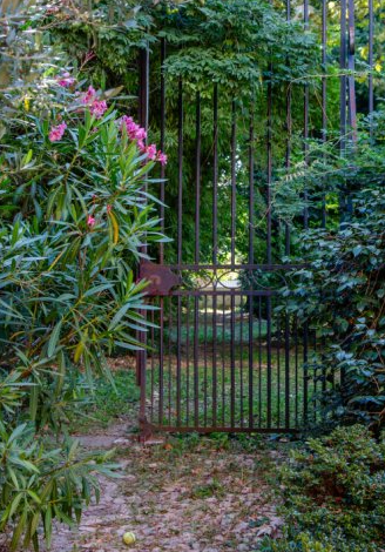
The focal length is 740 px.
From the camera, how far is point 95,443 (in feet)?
18.2

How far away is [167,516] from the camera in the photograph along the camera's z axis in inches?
163

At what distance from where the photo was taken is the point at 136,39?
508 cm

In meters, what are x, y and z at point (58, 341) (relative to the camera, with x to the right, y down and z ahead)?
(-0.55, 0.26, 3.07)

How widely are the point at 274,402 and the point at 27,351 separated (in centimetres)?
434

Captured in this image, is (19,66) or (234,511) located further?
(234,511)

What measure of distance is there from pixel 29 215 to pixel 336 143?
2.53 metres

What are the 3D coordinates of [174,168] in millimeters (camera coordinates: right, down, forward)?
(-163, -966, 6573)

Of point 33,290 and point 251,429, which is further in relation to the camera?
point 251,429

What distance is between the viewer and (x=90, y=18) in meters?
2.71

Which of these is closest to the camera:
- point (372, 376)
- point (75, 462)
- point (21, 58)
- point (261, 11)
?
point (21, 58)

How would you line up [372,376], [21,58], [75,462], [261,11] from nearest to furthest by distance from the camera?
[21,58] → [75,462] → [372,376] → [261,11]

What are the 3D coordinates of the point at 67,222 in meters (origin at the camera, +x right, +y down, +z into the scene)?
(-0.54, -0.23, 3.20)

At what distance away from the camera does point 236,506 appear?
424 centimetres

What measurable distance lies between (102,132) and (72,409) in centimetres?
125

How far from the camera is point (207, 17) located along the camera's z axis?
5038mm

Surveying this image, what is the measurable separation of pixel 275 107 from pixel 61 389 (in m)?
3.38

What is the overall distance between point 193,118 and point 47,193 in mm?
2949

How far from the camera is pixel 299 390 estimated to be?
8.09m

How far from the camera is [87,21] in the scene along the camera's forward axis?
2.77 meters

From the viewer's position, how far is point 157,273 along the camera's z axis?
5.18 meters

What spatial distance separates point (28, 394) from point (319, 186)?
8.96 feet
